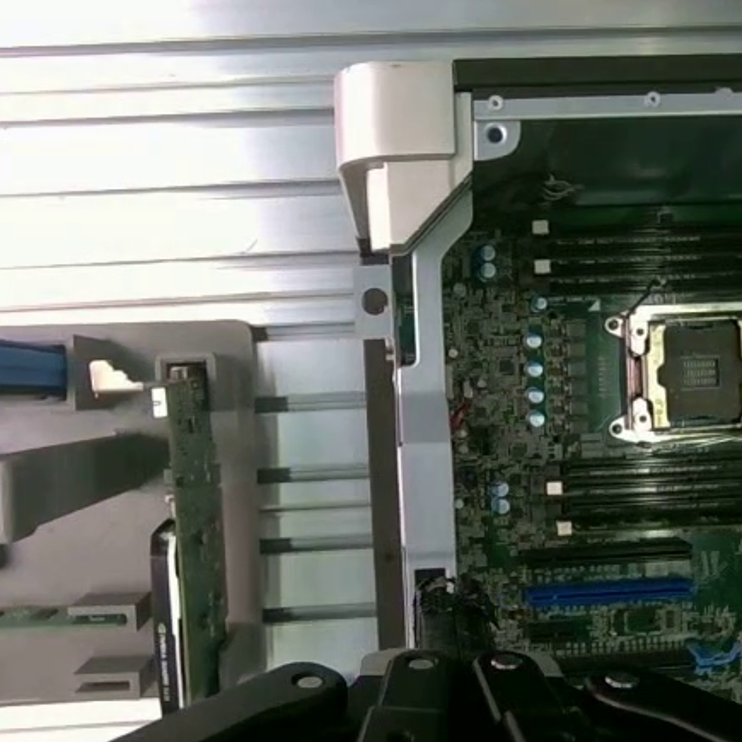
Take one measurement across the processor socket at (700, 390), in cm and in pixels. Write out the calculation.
Physical span ≈ 7.3 cm
Endpoints: (697, 305), (702, 439)
Span in the image = sqrt((702 - 697)^2 + (439 - 305)^2) = 134 px
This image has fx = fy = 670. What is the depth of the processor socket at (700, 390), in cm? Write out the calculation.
Depth = focal length * physical span / span in the image = 670 * 7.3 / 134 = 36.5 cm
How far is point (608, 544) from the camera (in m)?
0.36
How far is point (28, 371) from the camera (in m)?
0.30
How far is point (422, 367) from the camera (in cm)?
22.4
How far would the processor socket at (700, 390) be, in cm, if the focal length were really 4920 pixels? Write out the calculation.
Depth = focal length * physical span / span in the image = 4920 * 7.3 / 134 = 268.0 cm
